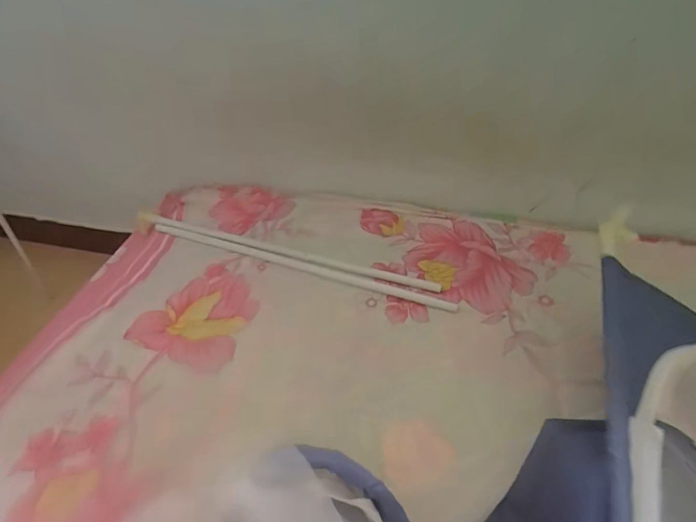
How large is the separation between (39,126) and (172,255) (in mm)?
568

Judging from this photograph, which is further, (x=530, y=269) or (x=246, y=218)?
(x=246, y=218)

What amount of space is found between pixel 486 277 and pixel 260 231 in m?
0.43

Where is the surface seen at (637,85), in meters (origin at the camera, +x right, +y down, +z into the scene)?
(0.455, -0.276, 0.624)

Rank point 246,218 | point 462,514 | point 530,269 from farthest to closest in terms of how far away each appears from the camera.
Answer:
1. point 246,218
2. point 530,269
3. point 462,514

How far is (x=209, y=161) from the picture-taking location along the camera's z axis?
0.88 m

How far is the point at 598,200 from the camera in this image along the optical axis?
764 mm

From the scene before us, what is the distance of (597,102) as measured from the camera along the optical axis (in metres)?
0.63

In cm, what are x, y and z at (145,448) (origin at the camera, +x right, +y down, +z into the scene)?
(-24.6, 22.7, 48.3)

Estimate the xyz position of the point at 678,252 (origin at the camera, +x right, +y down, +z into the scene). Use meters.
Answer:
(0.574, -0.015, 0.690)

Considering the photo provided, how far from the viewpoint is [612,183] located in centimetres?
74.6

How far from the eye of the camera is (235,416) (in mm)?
514

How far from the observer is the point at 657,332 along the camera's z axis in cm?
44.3

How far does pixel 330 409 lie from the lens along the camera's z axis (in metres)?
0.51

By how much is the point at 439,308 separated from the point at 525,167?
0.997 ft

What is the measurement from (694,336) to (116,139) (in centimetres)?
107.6

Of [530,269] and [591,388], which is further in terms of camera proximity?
[530,269]

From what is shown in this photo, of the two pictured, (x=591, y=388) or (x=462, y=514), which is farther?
(x=591, y=388)

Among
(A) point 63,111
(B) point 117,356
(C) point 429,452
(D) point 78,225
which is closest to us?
(C) point 429,452

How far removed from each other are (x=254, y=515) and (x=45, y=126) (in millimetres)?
1006

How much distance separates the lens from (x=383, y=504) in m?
0.38

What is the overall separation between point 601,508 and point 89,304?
75.9 cm

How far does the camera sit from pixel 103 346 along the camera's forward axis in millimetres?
597
